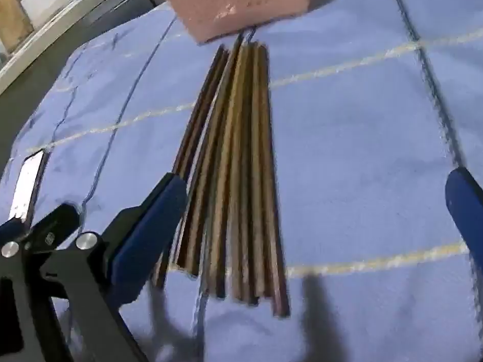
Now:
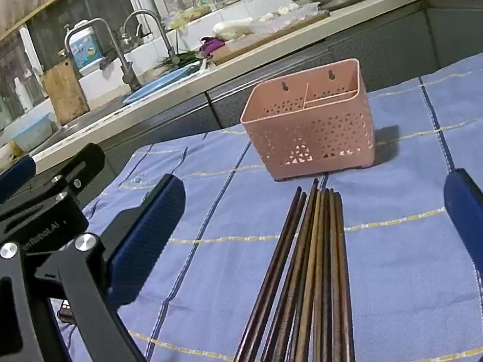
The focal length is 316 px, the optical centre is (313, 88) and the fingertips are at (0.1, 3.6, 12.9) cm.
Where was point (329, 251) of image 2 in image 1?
[251, 115]
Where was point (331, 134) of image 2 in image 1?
out of view
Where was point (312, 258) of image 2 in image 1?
[229, 125]
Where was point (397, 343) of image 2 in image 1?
[339, 235]
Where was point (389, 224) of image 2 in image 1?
[323, 75]
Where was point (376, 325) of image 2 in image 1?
[310, 210]
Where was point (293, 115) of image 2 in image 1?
out of view
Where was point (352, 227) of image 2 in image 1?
[279, 82]
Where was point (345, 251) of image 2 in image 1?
[269, 114]
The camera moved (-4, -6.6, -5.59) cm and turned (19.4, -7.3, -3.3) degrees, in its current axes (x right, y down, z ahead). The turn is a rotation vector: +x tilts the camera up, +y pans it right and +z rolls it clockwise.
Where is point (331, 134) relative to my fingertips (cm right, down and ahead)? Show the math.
In image 1: out of view, so can't triangulate
Estimated depth ≈ 39.2 cm
Right of the camera = (x − centre x) × depth / focal length = (331 − 313) × 39.2 / 316 = 2.2 cm
Down from the camera = (y − centre y) × depth / focal length = (134 − 88) × 39.2 / 316 = 5.7 cm
Offset = (right, down, depth) − fingertips = (2.2, 5.7, 39.2) − (0.1, 3.6, 12.9) = (2.1, 2.1, 26.3) cm
Is that point where the fingertips would close? no
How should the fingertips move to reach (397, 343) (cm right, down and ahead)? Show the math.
In image 1: (339, 235)
Lens distortion: too large to triangulate
Estimated depth ≈ 18.1 cm
Right of the camera ≈ 6.6 cm
Down from the camera ≈ 20.1 cm
Offset = (right, down, depth) − fingertips = (6.6, 20.1, 18.1) − (0.1, 3.6, 12.9) = (6.5, 16.5, 5.2) cm
Is that point where the fingertips would close? no
